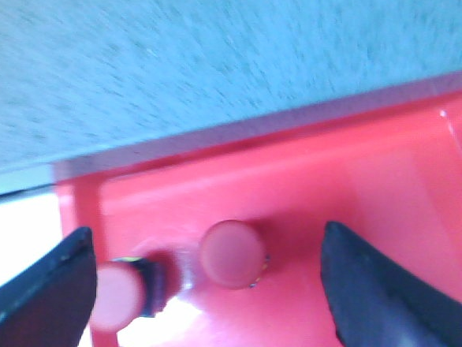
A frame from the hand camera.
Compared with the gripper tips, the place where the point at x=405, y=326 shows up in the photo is lower.
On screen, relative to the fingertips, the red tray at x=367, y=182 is higher.
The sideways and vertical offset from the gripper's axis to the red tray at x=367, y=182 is 4.7 inches to the right and 2.3 inches down.
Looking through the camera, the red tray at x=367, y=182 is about 11.8 inches away.
